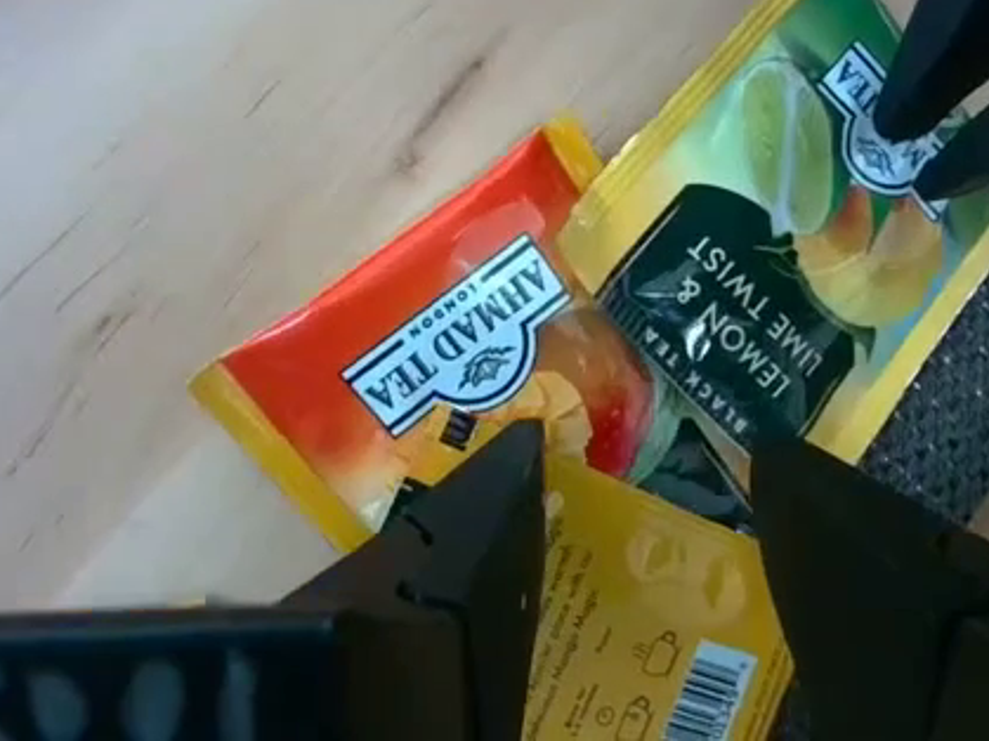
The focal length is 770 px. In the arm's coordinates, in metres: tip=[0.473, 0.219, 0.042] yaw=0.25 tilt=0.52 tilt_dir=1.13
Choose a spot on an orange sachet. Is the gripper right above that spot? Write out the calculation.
Orange sachet: at (428, 364)
Where the gripper would land: (644, 452)
Gap right in the image: about -0.032 m
Gap up in the image: about 0.013 m
Image right, in the arm's axes = (cos(yaw), sin(yaw)) = (cos(0.25), sin(0.25)) = (0.969, 0.247)
Image up, in the arm's axes = (-sin(yaw), cos(yaw)) = (-0.247, 0.969)
Move = gap right * image right + gap up * image up = -0.032 * (0.969, 0.247) + 0.013 * (-0.247, 0.969) = (-0.034, 0.005) m
New position = tip + move = (0.473, 0.219) + (-0.034, 0.005) = (0.439, 0.224) m
Length of the move = sqrt((-0.034)^2 + 0.005^2) = 0.034 m
Lined up (within 0.02 m)? 0.034 >= 0.02, so no
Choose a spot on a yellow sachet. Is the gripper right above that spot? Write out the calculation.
Yellow sachet: at (640, 598)
Where the gripper would land: (644, 452)
Gap right in the image: about 0.000 m
Gap up in the image: about -0.022 m
Image right, in the arm's axes = (cos(yaw), sin(yaw)) = (cos(0.25), sin(0.25)) = (0.969, 0.247)
Image up, in the arm's axes = (-sin(yaw), cos(yaw)) = (-0.247, 0.969)
Move = gap right * image right + gap up * image up = 0.000 * (0.969, 0.247) + (-0.022) * (-0.247, 0.969) = (0.005, -0.021) m
New position = tip + move = (0.473, 0.219) + (0.005, -0.021) = (0.478, 0.198) m
Length of the move = sqrt(0.005^2 + (-0.021)^2) = 0.022 m
Lined up (within 0.02 m)? 0.022 >= 0.02, so no
